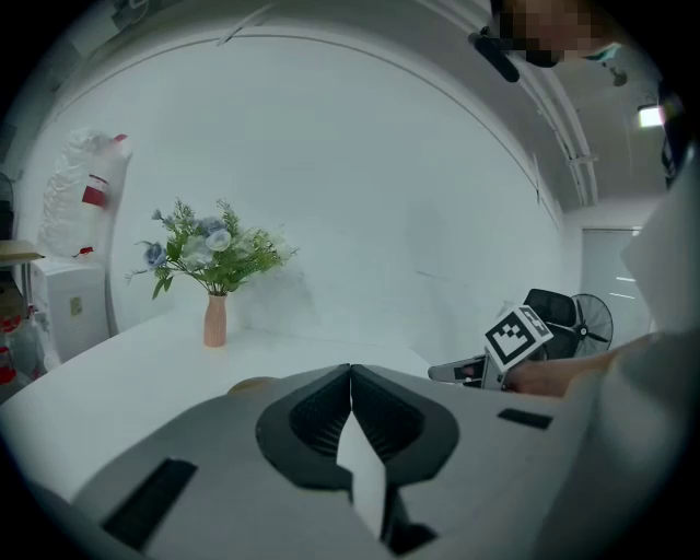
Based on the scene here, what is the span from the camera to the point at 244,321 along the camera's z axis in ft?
1.543

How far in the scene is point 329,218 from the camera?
0.501 metres

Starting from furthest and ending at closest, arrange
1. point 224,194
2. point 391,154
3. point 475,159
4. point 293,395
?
point 475,159 → point 391,154 → point 224,194 → point 293,395

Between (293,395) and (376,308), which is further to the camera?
(376,308)

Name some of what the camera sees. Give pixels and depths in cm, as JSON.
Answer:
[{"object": "flower vase", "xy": [216, 319], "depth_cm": 32.6}]

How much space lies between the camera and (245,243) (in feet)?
1.058

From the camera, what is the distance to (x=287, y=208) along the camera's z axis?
0.465 m

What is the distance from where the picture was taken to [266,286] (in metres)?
0.478

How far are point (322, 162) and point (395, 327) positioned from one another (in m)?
0.644

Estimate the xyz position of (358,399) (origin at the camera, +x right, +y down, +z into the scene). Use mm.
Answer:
(6, 77, 94)

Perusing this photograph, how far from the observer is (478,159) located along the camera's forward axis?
64.7 cm

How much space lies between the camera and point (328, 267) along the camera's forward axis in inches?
20.46

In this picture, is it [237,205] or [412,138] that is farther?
[412,138]

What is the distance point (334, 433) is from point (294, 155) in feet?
2.115

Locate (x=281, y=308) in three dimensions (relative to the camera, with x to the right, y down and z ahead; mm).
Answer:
(-216, 88, 498)

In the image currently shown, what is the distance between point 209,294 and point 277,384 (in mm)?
375

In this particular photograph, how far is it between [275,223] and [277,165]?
0.639 ft

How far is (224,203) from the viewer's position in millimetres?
281
